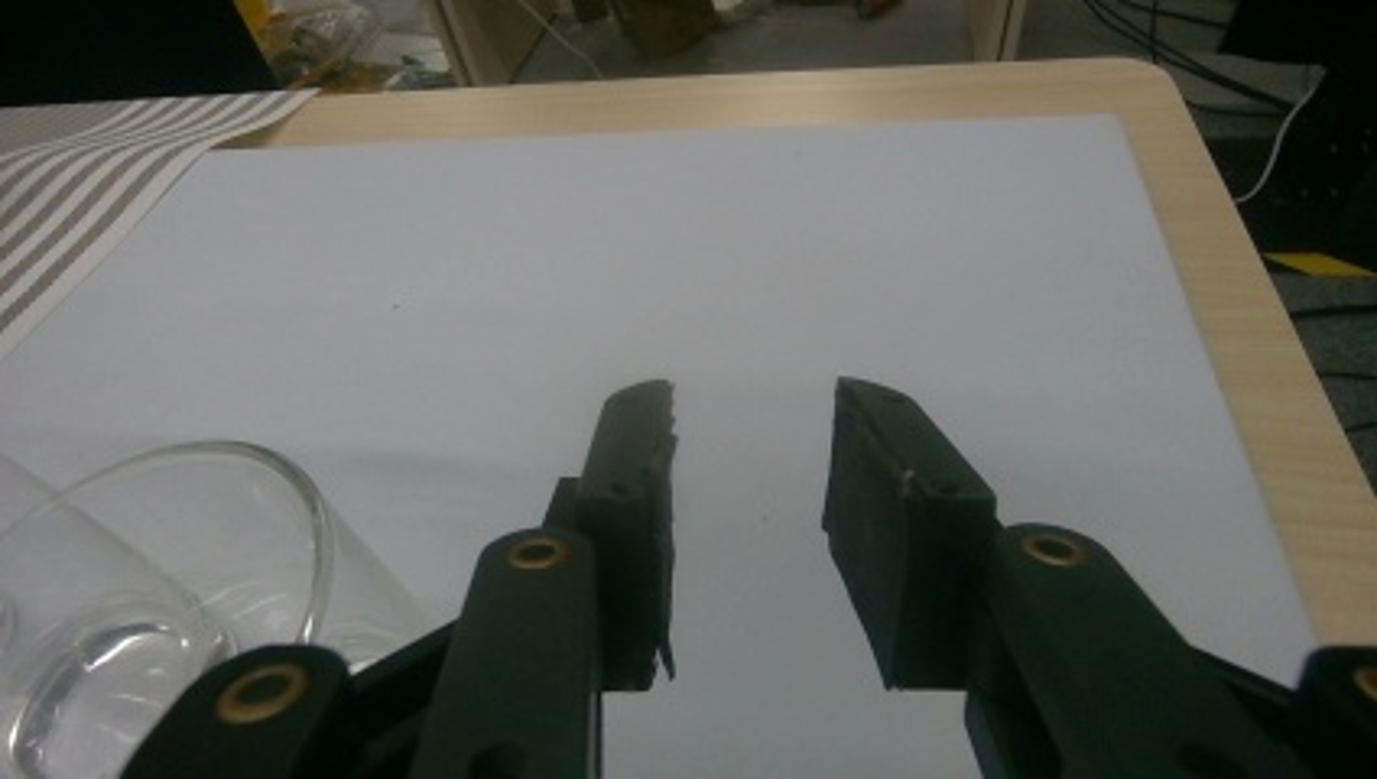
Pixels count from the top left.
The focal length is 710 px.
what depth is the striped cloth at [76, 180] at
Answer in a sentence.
I'd say 38.7cm.
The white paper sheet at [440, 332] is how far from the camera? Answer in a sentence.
It's about 26.8cm away.
